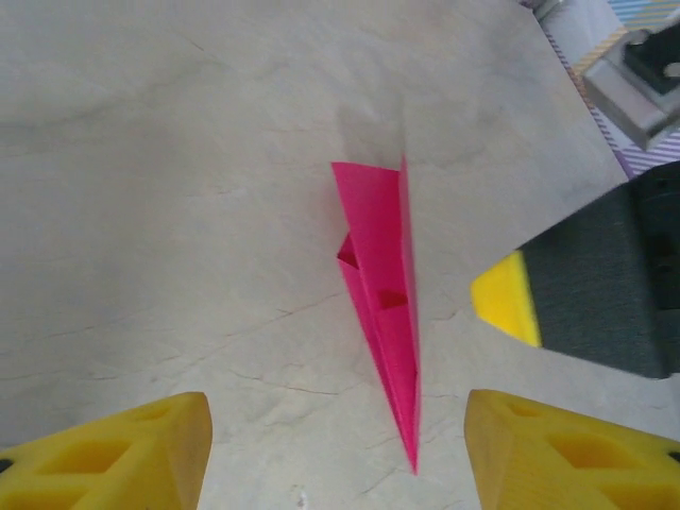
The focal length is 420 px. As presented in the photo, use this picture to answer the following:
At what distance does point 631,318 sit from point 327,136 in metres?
0.23

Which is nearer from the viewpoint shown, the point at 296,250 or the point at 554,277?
the point at 554,277

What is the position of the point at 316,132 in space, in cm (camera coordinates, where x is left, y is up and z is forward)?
(1.3, 9.0, 30.3)

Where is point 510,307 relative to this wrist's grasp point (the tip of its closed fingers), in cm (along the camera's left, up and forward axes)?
(-6.3, 1.7, 5.7)

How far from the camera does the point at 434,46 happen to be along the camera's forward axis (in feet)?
1.50

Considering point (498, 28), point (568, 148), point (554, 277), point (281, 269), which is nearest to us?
point (554, 277)

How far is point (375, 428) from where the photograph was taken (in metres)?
0.23

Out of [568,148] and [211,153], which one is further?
[568,148]

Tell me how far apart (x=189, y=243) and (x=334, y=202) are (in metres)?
0.10

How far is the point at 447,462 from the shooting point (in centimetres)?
24.2

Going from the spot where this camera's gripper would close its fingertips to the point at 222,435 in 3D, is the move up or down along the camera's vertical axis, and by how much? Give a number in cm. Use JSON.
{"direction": "down", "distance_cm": 4.6}

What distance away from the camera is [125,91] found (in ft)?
0.78

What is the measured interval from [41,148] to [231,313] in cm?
12.2

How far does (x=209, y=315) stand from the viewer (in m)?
0.21

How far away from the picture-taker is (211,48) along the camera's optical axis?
11.31 inches

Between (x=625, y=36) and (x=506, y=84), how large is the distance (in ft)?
1.27

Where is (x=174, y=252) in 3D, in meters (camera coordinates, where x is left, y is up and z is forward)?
(0.082, 0.002, 0.213)

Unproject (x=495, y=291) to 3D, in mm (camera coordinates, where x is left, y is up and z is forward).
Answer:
(-61, -13, 157)

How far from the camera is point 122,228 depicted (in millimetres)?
205

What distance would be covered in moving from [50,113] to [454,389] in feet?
0.92

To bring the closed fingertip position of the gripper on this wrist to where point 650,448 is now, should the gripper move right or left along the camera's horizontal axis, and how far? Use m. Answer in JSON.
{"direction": "right", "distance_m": 0.049}

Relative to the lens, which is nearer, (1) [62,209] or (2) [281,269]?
(1) [62,209]

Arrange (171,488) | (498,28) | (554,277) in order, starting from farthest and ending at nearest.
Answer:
(498,28) > (554,277) > (171,488)

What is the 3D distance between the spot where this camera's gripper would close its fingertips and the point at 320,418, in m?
0.13

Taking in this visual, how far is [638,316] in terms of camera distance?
12.3 cm

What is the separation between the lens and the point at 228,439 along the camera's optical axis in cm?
18.9

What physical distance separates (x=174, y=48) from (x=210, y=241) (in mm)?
141
